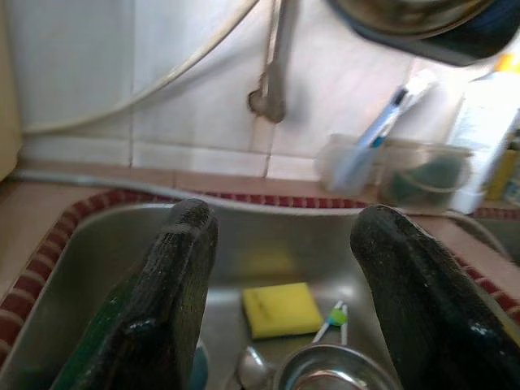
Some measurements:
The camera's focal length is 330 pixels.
how wide the yellow sponge seen at <282, 308> is? A rough figure will do. Don't use digits. -> Ninety-eight millimetres
